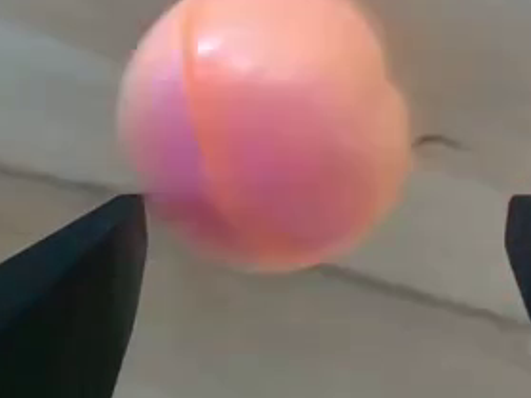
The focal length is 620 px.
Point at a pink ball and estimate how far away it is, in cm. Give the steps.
Location: (265, 139)
Opposite edges: (139, 174), (386, 75)
Size in the image = √((386 - 139)² + (174 - 75)²) = 266 px
Real size ≈ 6.0 cm
Distance from the camera = focal length × real size / size in the image = 620 × 6.0 / 266 = 14.0 cm
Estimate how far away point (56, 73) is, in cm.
15.2
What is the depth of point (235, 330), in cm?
17.3
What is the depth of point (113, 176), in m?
0.161
